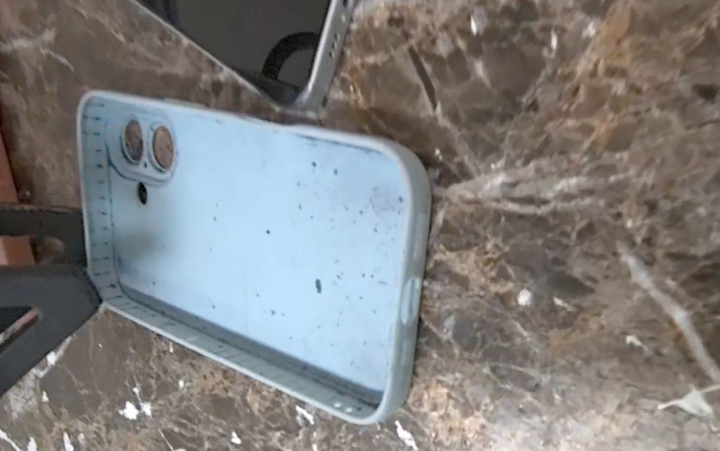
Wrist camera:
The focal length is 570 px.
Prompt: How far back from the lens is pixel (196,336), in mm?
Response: 217 mm

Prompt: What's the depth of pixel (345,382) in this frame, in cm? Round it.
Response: 17 cm

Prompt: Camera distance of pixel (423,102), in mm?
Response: 154 mm

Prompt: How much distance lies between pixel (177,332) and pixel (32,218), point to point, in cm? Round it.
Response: 6 cm

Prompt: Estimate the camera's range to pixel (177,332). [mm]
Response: 223 mm

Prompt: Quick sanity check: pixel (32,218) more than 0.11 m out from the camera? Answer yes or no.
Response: yes

